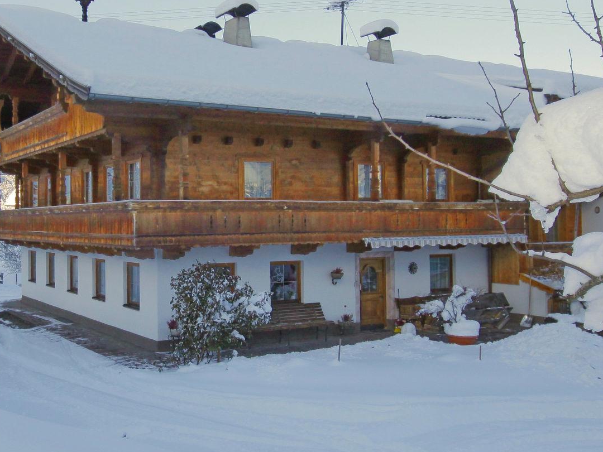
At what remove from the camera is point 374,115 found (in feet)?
58.8

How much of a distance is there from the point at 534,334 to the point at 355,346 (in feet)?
14.3

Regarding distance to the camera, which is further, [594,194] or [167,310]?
[167,310]

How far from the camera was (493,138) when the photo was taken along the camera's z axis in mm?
21029

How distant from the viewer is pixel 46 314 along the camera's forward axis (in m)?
21.8

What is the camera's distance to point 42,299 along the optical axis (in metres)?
23.5

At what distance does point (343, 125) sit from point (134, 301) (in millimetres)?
6959

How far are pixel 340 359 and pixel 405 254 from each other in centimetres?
562

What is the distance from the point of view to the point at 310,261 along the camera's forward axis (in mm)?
18483

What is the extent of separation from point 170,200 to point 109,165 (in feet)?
15.3

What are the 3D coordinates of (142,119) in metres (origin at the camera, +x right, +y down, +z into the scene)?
(-3.83, -2.56, 16.23)

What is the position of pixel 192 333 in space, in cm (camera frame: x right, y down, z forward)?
(-238, 233, 1498)

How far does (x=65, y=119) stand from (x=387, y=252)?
31.4 feet

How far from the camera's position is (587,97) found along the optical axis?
3345 millimetres

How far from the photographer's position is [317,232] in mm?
17028

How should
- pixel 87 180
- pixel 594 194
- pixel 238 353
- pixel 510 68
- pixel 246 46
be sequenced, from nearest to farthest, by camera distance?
1. pixel 594 194
2. pixel 238 353
3. pixel 87 180
4. pixel 246 46
5. pixel 510 68

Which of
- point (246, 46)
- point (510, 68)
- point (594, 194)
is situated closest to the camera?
point (594, 194)

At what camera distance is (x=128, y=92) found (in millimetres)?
14012

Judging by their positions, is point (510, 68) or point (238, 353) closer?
point (238, 353)

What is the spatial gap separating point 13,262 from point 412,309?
28.3 metres

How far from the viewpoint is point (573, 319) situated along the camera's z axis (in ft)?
61.0

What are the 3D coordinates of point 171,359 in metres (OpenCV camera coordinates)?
(-2.86, 2.93, 15.14)

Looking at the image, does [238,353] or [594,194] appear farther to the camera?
[238,353]
